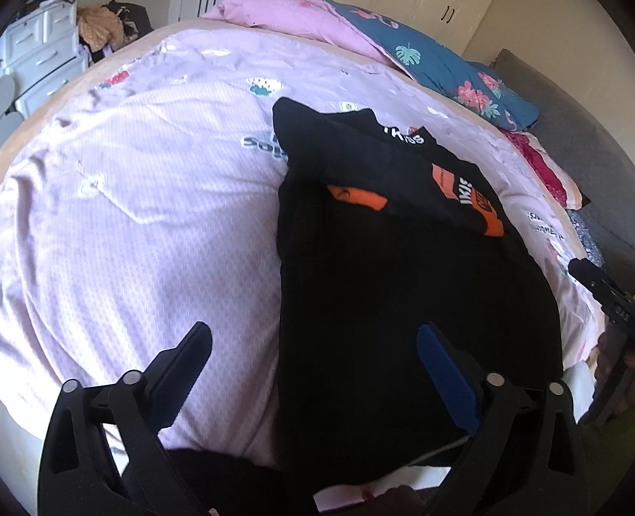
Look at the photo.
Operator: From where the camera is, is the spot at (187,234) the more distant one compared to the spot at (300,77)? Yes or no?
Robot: no
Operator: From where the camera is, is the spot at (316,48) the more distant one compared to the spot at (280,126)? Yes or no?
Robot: yes
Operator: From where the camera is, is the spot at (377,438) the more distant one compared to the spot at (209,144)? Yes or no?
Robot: no
